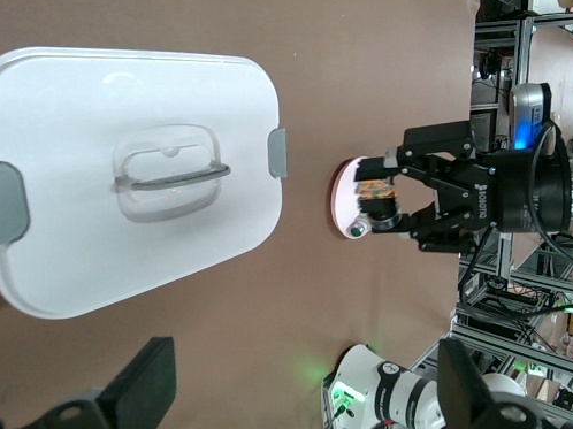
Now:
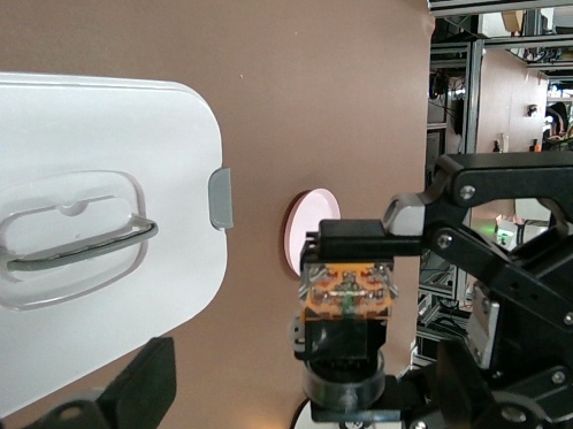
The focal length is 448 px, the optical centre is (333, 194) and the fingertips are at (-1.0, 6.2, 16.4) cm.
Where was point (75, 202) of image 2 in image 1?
[172, 147]
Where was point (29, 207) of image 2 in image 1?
[142, 148]
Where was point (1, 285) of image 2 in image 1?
[125, 203]
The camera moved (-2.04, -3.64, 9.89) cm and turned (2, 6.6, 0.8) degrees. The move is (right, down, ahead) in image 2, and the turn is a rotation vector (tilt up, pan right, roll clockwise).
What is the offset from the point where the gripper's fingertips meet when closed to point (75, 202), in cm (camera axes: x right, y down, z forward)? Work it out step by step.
Match in image 1: (172, 147)
Lens distortion: small
Without the rotation = (172, 147) rotated by (-2, -6.6, -0.8) degrees = (111, 164)
Shift in y = 164 - 202 = -38 px
Pixels from centre = 164 - 194 = -30 px
Depth = (focal length × move down - pixels from centre × move ahead) / shift = (448 × (-3.64) - (-30) × 9.89) / (-38) = (-1630.72 - (-296.7)) / (-38) = -1334.02 / (-38) = 35.1 cm
Right of the camera ≈ -20.5 cm
Down from the camera ≈ 0.7 cm
From the fingertips = (right, down, depth) - fingertips = (-20.5, 0.7, 35.1) - (-1.0, 6.2, 16.4) = (-19.5, -5.5, 18.7) cm
Between the fingers? no
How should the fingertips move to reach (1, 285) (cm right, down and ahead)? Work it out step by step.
Match in image 1: (125, 203)
Lens distortion: small
Without the rotation = (125, 203) rotated by (-2, -6.6, -0.8) degrees = (58, 223)
Shift in y = 223 - 285 = -62 px
Pixels from centre = 223 - 194 = 29 px
Depth = (focal length × move down - pixels from centre × move ahead) / shift = (448 × (-3.64) - 29 × 9.89) / (-62) = (-1630.72 - 286.81) / (-62) = -1917.53 / (-62) = 30.9 cm
Right of the camera ≈ -23.2 cm
Down from the camera ≈ 6.4 cm
From the fingertips = (right, down, depth) - fingertips = (-23.2, 6.4, 30.9) - (-1.0, 6.2, 16.4) = (-22.2, 0.2, 14.5) cm
Between the fingers? no
